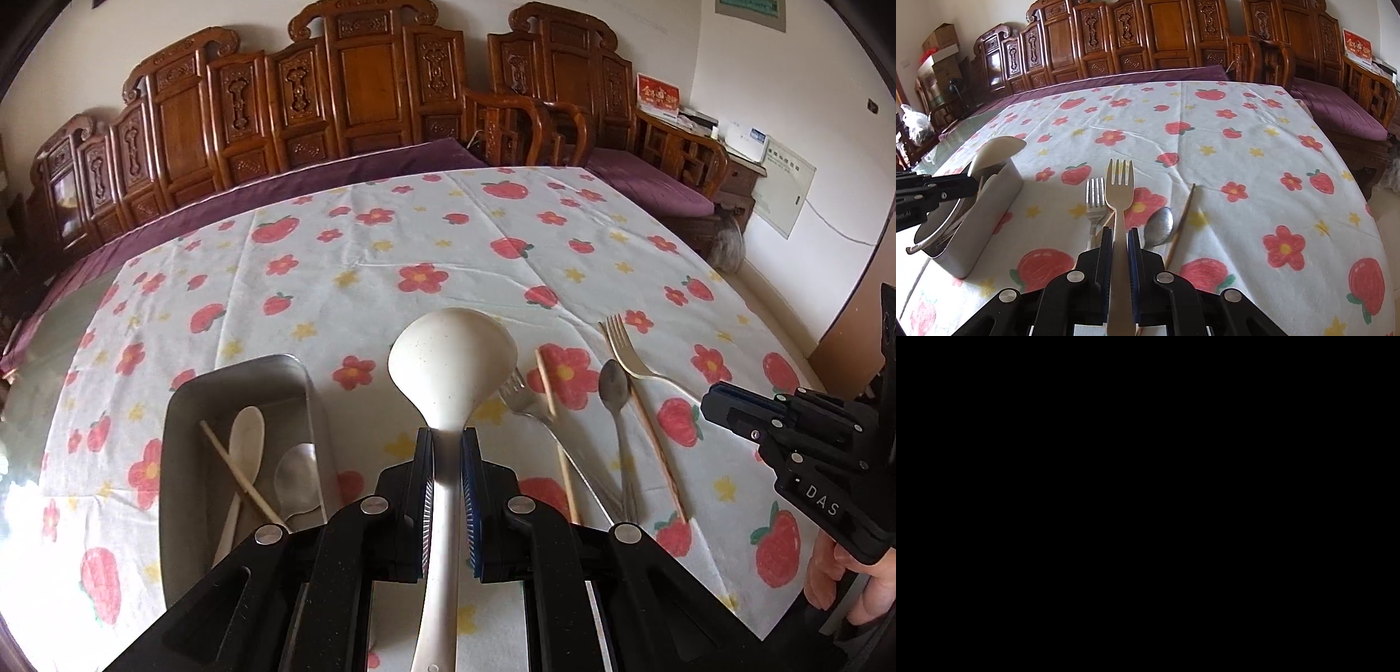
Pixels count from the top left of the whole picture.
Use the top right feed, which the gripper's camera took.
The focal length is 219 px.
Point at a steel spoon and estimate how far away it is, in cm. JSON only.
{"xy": [1160, 225], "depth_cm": 22.3}
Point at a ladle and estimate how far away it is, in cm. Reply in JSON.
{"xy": [1001, 151], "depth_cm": 17.7}
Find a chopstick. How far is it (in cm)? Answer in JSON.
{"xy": [1183, 219], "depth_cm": 23.3}
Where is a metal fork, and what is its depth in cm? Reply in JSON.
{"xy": [1095, 200], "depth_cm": 28.2}
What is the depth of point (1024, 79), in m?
1.421
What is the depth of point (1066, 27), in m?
1.141
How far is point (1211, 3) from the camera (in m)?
0.820
